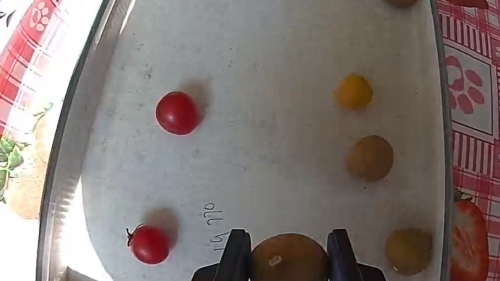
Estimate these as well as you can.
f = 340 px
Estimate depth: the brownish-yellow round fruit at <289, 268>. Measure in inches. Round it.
Depth: 4 inches.
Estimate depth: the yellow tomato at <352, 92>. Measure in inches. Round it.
Depth: 7 inches.
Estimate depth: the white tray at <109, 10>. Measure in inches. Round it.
Depth: 7 inches.
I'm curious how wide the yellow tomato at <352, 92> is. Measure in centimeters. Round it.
Roughly 2 centimeters.
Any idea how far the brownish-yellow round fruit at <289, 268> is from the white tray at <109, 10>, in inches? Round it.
Estimated: 7 inches.
